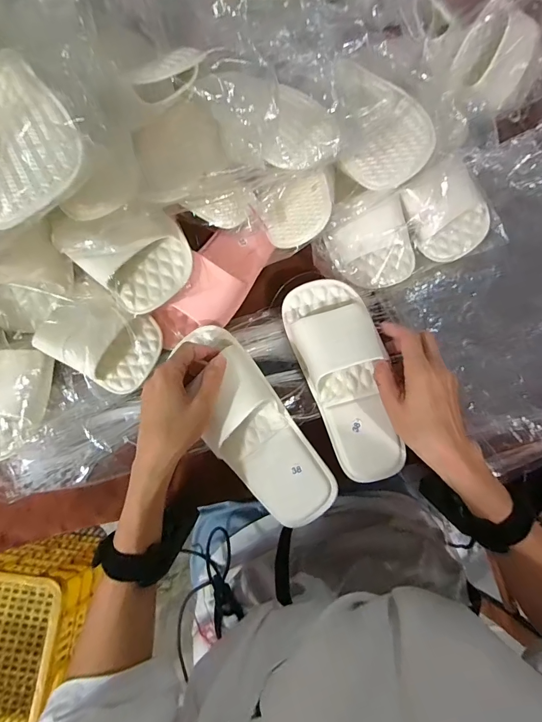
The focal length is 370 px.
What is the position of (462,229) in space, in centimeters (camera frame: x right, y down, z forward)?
(24.8, -17.1, 47.4)

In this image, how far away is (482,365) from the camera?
43.8 cm

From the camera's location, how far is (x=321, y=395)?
42.2cm

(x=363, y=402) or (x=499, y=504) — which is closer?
(x=499, y=504)

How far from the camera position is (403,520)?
550mm

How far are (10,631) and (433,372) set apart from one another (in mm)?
1396

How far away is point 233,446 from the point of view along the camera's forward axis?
0.40 meters

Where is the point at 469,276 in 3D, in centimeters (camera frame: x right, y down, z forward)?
(25.3, -10.9, 47.1)

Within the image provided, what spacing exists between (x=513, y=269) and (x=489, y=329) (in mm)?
92

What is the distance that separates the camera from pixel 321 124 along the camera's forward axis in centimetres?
36.9

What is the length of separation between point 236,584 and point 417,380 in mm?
376

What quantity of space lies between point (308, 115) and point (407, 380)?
296 mm

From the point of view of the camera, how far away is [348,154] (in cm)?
40.3

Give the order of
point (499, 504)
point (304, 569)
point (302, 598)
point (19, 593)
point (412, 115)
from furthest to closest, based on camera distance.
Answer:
point (19, 593) → point (304, 569) → point (302, 598) → point (412, 115) → point (499, 504)

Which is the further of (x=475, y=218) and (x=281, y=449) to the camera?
(x=475, y=218)

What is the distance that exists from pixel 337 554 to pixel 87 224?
51.5cm

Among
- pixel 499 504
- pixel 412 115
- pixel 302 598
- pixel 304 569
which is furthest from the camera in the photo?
pixel 304 569

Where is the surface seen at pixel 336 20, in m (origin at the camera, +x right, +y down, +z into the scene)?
(0.088, -0.461, 0.474)

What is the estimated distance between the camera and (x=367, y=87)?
428mm

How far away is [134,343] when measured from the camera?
42.1 cm

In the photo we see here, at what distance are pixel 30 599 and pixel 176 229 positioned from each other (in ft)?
4.14

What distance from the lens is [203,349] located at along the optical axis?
1.231ft

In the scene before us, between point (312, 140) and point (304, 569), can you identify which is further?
point (304, 569)
